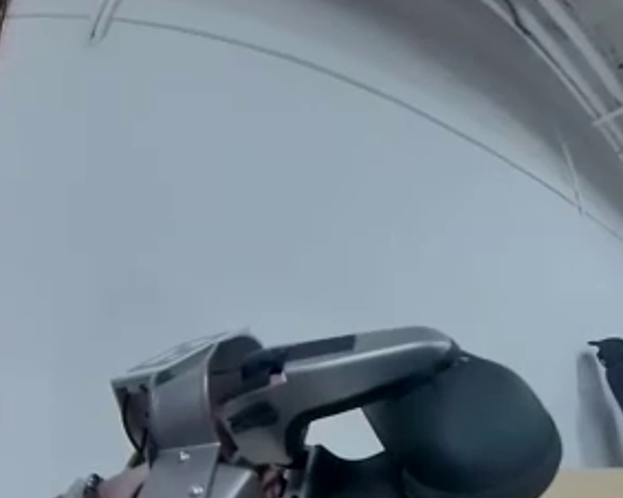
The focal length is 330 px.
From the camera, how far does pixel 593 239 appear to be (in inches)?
69.96

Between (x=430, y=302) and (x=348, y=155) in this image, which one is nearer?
(x=430, y=302)

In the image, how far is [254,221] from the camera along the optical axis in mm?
858

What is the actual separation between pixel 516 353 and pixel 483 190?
0.717m

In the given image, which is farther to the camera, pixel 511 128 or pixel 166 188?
pixel 511 128

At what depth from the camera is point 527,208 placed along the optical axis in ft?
4.771

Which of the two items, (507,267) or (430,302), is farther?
(507,267)

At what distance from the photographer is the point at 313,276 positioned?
0.849m

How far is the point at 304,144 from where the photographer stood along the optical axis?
3.383 ft

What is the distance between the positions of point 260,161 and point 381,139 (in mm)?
454

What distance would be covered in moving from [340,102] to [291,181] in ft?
1.346

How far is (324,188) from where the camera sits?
3.239 feet

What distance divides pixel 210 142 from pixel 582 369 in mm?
1707

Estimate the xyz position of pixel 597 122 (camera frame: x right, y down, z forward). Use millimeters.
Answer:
(1852, -1075, 1842)

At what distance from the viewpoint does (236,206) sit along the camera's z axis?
0.859 metres

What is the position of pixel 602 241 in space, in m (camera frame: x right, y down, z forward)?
(2.020, -0.215, 1.851)

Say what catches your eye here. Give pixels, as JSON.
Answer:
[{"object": "case", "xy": [472, 437]}]

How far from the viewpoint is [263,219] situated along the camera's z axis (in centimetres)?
86.9
